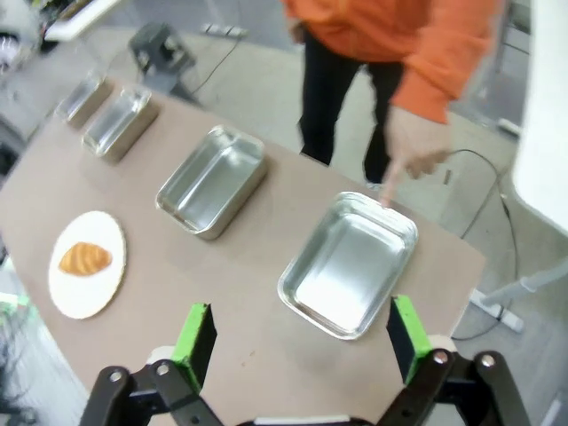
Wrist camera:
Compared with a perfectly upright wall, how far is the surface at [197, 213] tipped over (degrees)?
89
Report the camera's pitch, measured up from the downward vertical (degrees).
27
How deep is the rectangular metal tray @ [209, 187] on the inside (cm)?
5.4
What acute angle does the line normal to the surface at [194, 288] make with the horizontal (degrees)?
90
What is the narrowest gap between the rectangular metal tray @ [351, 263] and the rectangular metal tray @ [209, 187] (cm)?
12.8
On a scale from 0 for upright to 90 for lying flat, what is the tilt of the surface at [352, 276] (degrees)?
89
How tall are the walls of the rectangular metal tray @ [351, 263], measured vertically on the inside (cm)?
5.5
